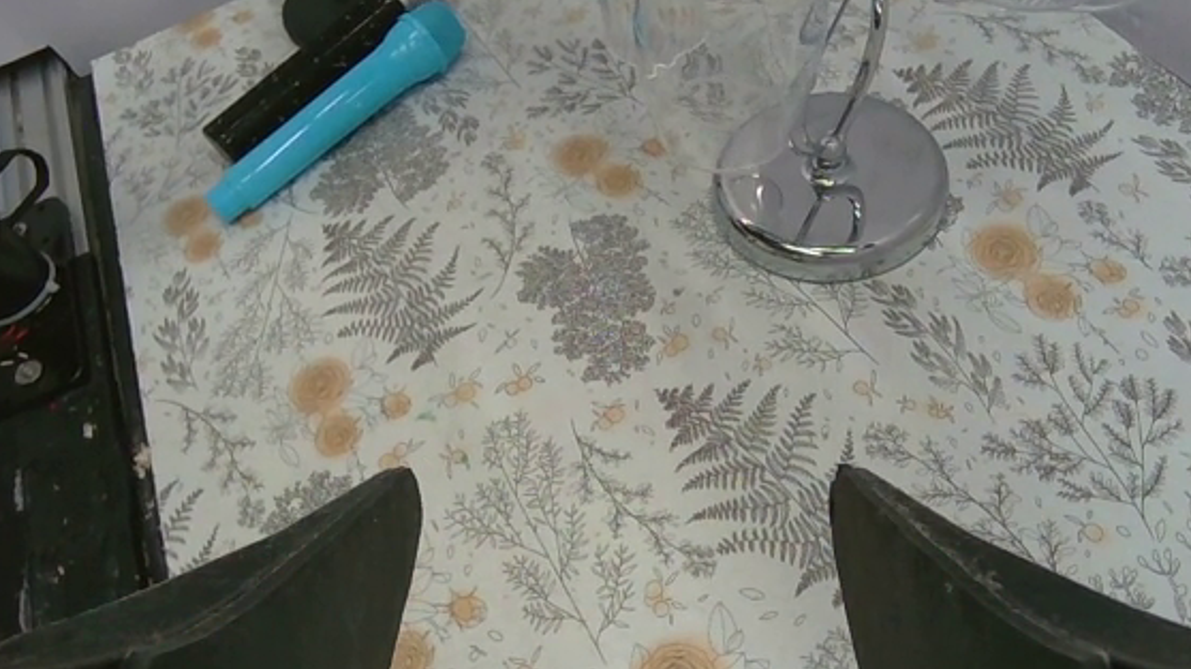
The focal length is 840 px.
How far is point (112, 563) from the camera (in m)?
0.488
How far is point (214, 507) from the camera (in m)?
0.495
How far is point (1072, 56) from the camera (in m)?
0.570
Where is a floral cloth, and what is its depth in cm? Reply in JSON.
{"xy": [495, 304], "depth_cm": 53.9}
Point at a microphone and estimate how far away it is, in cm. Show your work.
Position in the image: (424, 43)
Edges: (208, 200), (458, 19)
Apparent size = sqrt((458 - 208)**2 + (200 - 19)**2) = 309 px
True size ~ 23.0 cm
Depth = focal length * true size / apparent size = 840 * 23.0 / 309 = 62.5 cm
